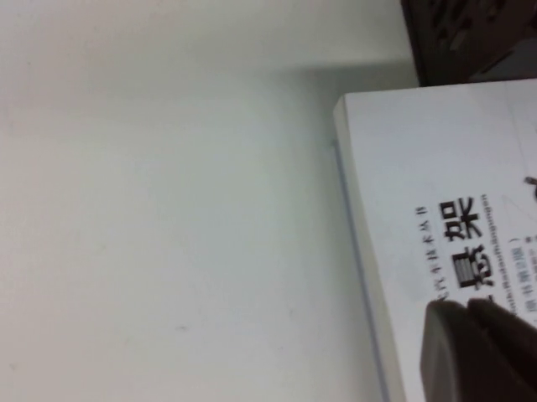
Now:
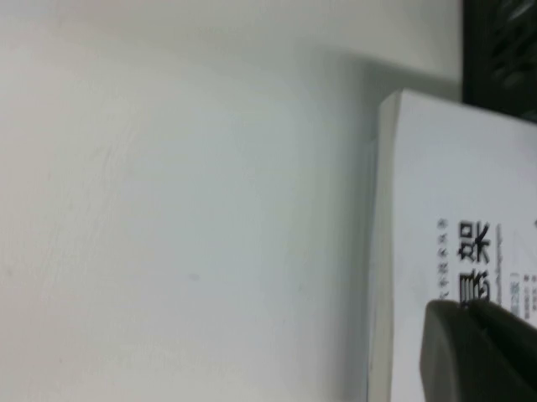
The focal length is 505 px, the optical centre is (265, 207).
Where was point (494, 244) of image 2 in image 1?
[483, 215]
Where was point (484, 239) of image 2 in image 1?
[471, 214]
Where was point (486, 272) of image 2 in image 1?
[481, 246]
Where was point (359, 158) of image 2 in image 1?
[325, 165]
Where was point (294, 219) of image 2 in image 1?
[272, 242]
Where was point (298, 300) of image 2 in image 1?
[294, 320]
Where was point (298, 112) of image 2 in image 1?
[251, 139]
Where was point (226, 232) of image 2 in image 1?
[206, 272]
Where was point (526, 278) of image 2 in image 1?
[528, 240]
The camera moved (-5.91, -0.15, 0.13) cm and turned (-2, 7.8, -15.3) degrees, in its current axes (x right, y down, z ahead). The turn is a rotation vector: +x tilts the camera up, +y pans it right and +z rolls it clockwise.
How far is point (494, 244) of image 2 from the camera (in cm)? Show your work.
Same point in image 1: (483, 215)
Lens distortion: small
Corrected for the turn = (483, 215) rotated by (2, -7.8, 15.3) degrees = (399, 243)
Parallax in x = 399 - 494 = -95 px
Pixels from centre = 399 - 265 = 134 px
Depth = (focal length * move right - pixels from centre * move ahead) / parallax = (505 * (-5.91) - 134 * 0.13) / (-95) = (-2984.55 - 17.42) / (-95) = -3001.97 / (-95) = 31.6 cm
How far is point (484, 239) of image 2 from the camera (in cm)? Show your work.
Same point in image 1: (471, 214)
Lens distortion: small
Corrected for the turn = (471, 214) rotated by (2, -7.8, 15.3) degrees = (389, 239)
Parallax in x = 389 - 484 = -95 px
Pixels from centre = 389 - 265 = 124 px
Depth = (focal length * move right - pixels from centre * move ahead) / parallax = (505 * (-5.91) - 124 * 0.13) / (-95) = (-2984.55 - 16.12) / (-95) = -3000.67 / (-95) = 31.6 cm
